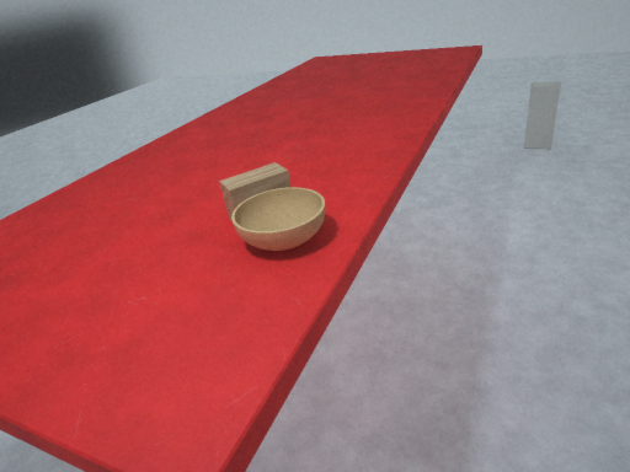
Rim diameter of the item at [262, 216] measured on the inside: 4 inches
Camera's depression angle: 31°
